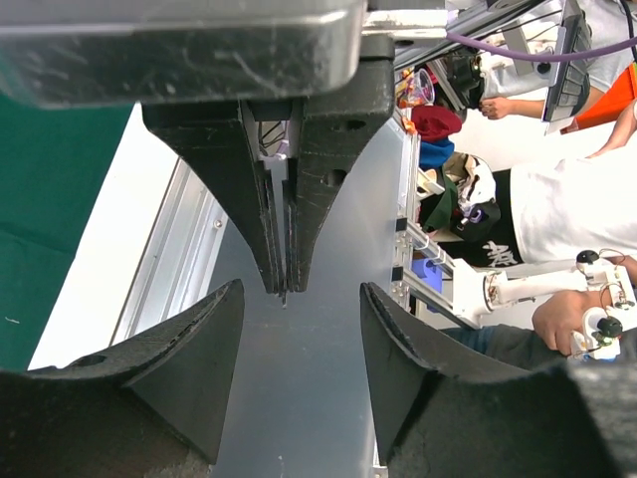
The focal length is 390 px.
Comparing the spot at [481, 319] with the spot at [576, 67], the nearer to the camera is the spot at [576, 67].
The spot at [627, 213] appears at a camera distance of 124 cm.
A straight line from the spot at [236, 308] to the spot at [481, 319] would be 115 cm long.
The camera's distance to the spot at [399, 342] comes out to 9 cm.
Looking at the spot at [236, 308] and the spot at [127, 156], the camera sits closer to the spot at [236, 308].
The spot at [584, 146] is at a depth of 236 cm.
